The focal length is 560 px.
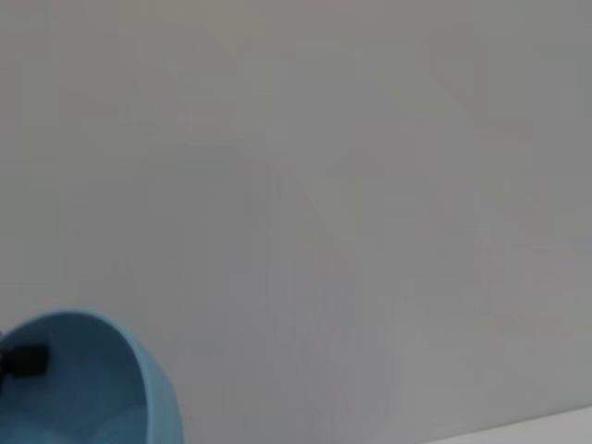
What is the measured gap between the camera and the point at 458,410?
506 millimetres

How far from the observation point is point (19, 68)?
47.0cm

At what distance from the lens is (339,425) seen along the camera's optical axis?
0.518m

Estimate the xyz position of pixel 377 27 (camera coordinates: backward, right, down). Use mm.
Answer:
(-430, 58, -150)

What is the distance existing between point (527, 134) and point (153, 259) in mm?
326

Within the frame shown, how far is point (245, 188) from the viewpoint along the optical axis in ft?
1.545

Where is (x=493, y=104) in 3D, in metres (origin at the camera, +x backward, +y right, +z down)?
(-0.435, 0.147, -0.091)

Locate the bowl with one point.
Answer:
[106,379]

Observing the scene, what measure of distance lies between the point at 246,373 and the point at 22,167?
0.266 meters

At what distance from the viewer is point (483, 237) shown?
46.3 centimetres

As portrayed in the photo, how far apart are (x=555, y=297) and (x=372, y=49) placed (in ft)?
0.833

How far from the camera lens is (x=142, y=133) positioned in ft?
1.542

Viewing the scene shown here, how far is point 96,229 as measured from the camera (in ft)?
1.614

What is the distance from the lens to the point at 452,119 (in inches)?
17.35

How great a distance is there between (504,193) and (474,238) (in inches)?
1.68
